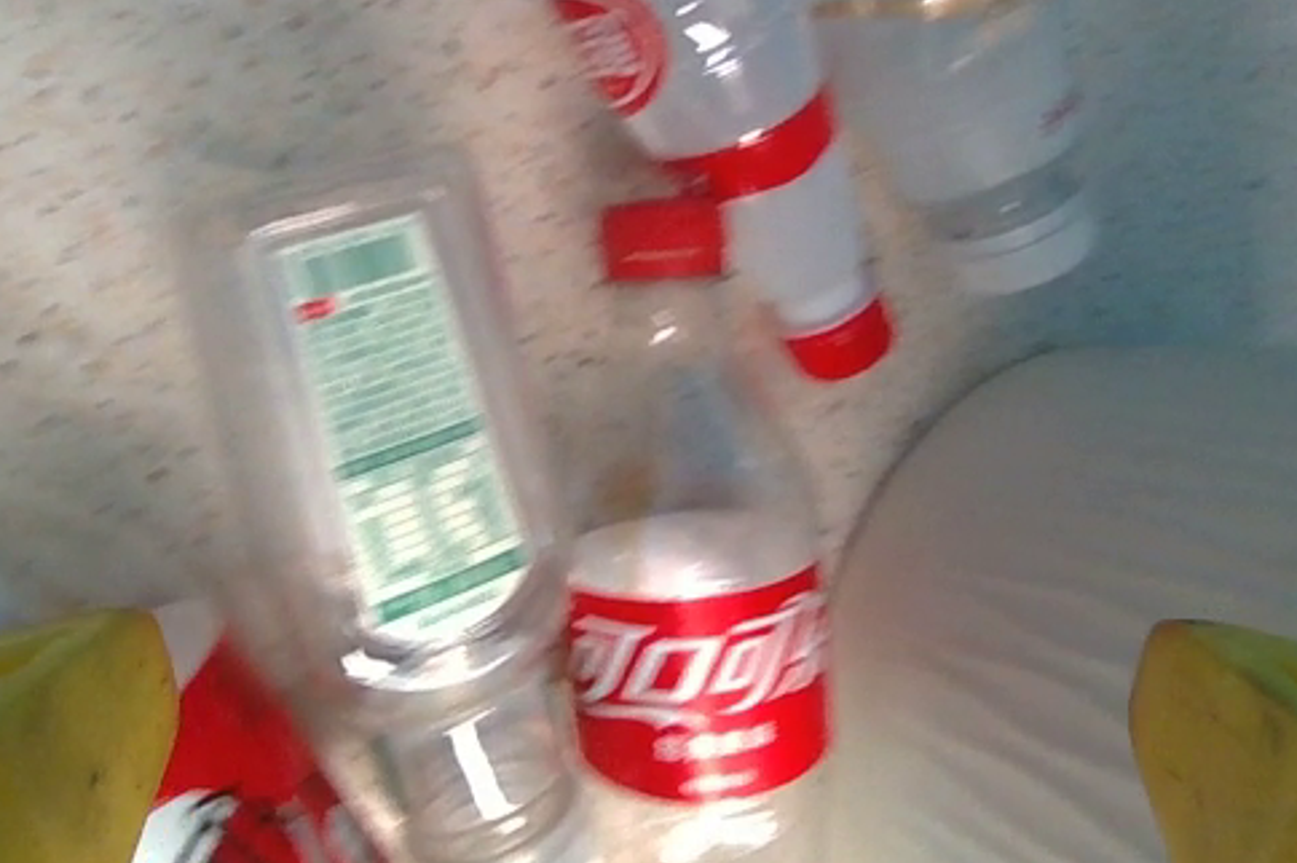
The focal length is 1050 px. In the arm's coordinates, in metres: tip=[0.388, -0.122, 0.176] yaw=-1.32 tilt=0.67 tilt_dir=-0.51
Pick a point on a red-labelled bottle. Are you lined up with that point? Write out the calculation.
Red-labelled bottle: pixel (698, 682)
Where the gripper would land if lowered vertically: (373, 478)
Offset right in the picture ≈ 0.067 m
Offset up in the picture ≈ -0.048 m
Picture right, in the arm's axes = (cos(yaw), sin(yaw)) = (cos(-1.32), sin(-1.32)) = (0.248, -0.969)
Picture up, in the arm's axes = (-sin(yaw), cos(yaw)) = (0.969, 0.248)
Move = offset right × picture right + offset up × picture up = 0.067 × (0.248, -0.969) + (-0.048) × (0.969, 0.248) = (-0.030, -0.077) m
Goal = tip + move = (0.388, -0.122) + (-0.030, -0.077) = (0.358, -0.199) m
Distance to move = √((-0.030)² + (-0.077)²) = 0.083 m
Lined up (within 0.02 m)? 0.083 ≥ 0.02, so no
